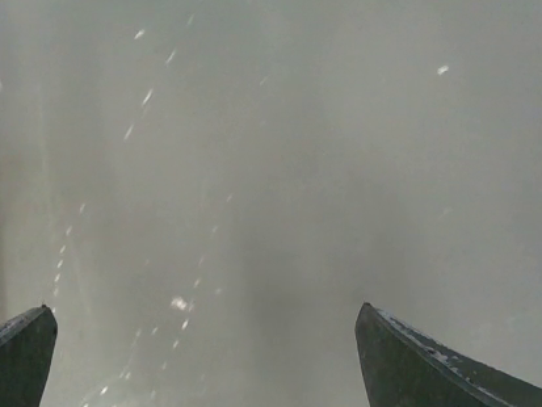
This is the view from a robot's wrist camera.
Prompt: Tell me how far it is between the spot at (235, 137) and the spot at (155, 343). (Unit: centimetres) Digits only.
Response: 11.7

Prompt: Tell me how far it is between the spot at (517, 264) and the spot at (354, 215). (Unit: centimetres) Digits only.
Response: 7.1

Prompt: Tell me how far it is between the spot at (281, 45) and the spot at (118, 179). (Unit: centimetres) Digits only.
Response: 11.6

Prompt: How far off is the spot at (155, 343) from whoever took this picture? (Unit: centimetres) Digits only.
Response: 26.3

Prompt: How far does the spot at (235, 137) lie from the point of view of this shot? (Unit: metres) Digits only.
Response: 0.276

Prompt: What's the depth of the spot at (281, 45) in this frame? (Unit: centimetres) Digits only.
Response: 28.0

